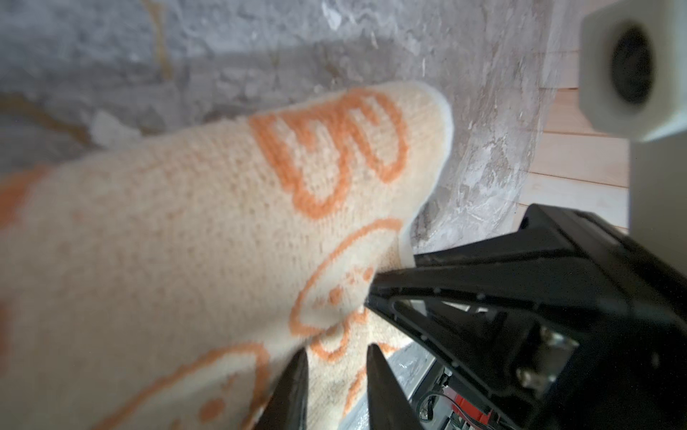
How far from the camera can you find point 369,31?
3.03 inches

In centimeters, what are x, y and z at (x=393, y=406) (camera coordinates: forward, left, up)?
(6.4, -1.5, -4.6)

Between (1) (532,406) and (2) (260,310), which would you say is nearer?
(2) (260,310)

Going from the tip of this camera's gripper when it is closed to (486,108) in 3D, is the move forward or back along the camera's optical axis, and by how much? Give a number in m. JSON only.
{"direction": "forward", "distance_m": 0.080}

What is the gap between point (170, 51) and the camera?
4.5 centimetres

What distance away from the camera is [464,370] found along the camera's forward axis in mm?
107

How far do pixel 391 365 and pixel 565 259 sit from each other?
15.1cm

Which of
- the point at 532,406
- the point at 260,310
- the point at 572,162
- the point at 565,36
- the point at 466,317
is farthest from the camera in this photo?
the point at 572,162

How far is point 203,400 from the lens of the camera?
6.2 centimetres

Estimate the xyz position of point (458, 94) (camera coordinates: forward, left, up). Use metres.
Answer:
(0.134, -0.068, 0.066)

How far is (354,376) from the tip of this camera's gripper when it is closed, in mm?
35

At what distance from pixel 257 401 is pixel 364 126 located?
0.279ft

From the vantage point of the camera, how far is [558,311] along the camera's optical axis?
7.9 cm

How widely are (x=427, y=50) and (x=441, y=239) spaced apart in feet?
0.410

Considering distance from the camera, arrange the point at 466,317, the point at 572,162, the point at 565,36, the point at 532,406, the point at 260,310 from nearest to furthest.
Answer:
1. the point at 260,310
2. the point at 532,406
3. the point at 466,317
4. the point at 565,36
5. the point at 572,162

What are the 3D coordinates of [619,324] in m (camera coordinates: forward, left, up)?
(0.072, -0.085, -0.029)

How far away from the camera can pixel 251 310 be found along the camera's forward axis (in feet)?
0.201

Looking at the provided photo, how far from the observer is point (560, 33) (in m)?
0.263

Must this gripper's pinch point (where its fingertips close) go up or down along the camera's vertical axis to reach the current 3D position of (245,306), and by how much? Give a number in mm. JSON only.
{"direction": "up", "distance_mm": 31}

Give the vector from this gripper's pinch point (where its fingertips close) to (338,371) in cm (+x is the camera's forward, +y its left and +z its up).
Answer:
(1.6, -0.2, -1.3)

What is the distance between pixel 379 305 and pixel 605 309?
0.075 m

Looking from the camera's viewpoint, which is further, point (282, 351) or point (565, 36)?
point (565, 36)

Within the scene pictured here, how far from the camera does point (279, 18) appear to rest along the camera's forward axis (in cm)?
5.7

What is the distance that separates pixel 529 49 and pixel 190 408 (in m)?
0.302

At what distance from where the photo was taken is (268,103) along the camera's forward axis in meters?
0.061

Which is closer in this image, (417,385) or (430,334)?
(430,334)

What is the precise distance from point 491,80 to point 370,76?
13.0 centimetres
